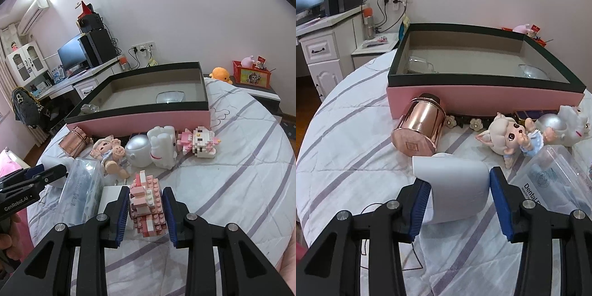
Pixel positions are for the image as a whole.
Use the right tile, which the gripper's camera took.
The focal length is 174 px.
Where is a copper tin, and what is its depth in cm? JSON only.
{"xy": [420, 127], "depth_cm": 15.0}
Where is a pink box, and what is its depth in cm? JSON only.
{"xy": [485, 99], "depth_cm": 20.3}
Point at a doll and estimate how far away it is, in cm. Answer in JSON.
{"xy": [507, 135], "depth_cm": 16.7}
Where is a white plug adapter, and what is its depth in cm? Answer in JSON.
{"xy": [451, 166], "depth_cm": 10.7}
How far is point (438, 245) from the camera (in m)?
0.111
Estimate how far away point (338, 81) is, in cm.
92.0
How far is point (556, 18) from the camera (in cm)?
114.8
